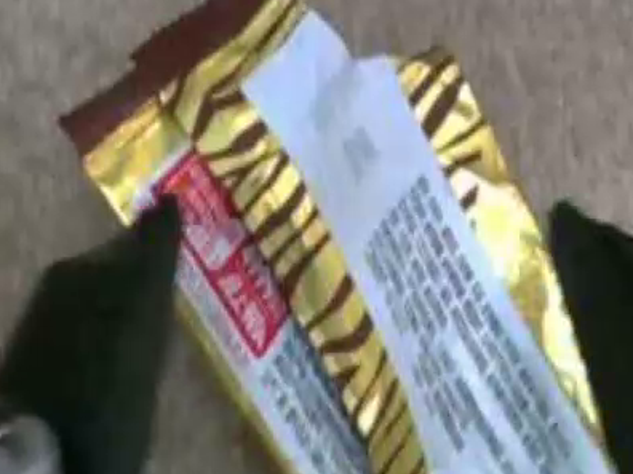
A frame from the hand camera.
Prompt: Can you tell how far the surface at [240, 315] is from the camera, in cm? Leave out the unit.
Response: 16.4

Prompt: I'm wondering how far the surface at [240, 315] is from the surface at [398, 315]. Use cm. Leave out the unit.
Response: 3.6

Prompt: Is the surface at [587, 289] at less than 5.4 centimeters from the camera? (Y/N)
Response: N

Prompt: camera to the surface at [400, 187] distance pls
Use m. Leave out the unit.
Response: 0.177

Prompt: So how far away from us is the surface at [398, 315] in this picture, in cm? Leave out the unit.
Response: 17.5

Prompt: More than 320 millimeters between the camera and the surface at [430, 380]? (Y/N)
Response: N

